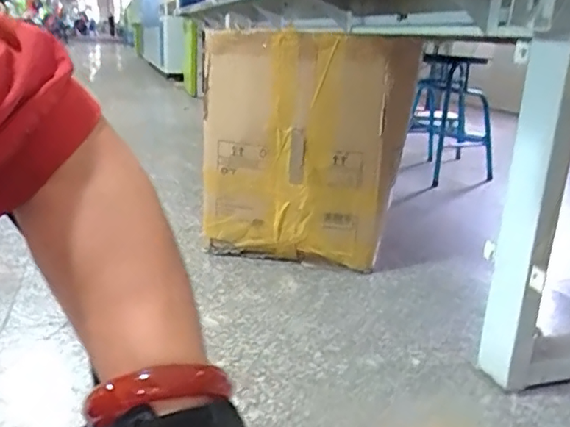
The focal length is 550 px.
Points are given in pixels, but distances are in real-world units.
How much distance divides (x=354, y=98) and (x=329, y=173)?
172 millimetres

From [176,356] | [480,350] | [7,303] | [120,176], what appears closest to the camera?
[176,356]

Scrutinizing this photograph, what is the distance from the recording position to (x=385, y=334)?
3.519 feet

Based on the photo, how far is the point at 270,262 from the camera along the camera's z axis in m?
1.381

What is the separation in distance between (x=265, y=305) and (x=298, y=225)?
0.788 feet

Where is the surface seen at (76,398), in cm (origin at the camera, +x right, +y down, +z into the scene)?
(-31.8, 28.3, 84.2)

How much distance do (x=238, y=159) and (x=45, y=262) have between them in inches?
40.79

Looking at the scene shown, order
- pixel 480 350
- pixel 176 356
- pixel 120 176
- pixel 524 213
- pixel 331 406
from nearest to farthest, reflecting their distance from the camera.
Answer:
pixel 176 356 < pixel 120 176 < pixel 331 406 < pixel 480 350 < pixel 524 213

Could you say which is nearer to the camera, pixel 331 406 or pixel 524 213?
pixel 331 406

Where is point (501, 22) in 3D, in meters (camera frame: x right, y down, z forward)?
(0.346, -0.305, 0.884)

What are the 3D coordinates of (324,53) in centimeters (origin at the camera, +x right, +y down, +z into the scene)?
(8.4, -34.0, 117.5)

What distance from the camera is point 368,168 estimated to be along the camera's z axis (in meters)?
1.232

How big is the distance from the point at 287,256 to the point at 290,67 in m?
0.459

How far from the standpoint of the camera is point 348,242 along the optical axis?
126.7 cm

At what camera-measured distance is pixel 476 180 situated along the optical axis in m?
2.119

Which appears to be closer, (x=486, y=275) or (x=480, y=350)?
(x=480, y=350)

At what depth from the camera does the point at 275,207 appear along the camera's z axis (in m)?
1.335

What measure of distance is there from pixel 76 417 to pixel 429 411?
53.6 centimetres

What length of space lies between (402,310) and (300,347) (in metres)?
0.257

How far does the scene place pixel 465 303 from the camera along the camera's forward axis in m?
1.241

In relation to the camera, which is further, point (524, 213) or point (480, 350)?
point (524, 213)

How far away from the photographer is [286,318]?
1.117 metres

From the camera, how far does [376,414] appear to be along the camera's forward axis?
2.774 feet
